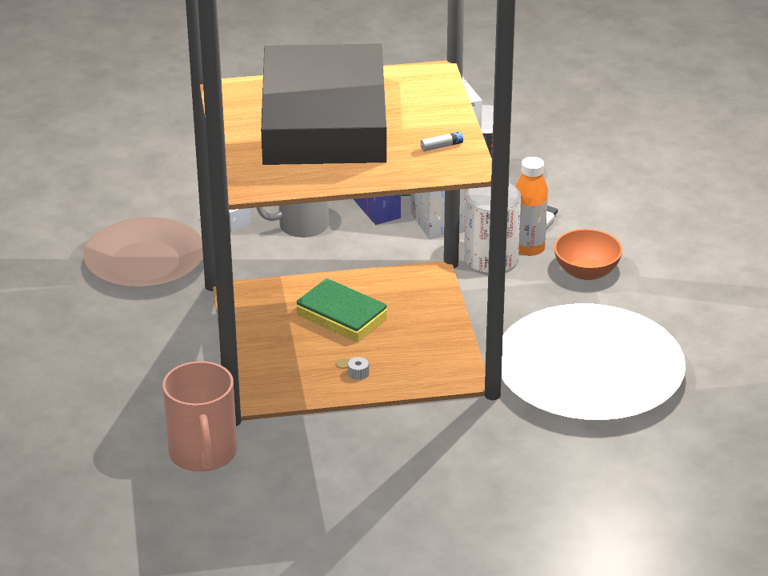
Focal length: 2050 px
the mug located at <200, 416> camera distance (feet): 7.8
sensor-to-box located at <323, 105> distance (feet): 7.9
range the battery located at <442, 141> to the box located at <323, 105> (feet): 0.5
camera range to the plate located at <591, 362> (feet): 8.6
pixel <323, 292> camera distance (feet): 8.8
the battery located at <442, 141> depth estimate (feet): 8.0
pixel <386, 406> distance to camera (feet): 8.3
pixel <255, 278> or pixel <450, 166> farther away: pixel <255, 278>
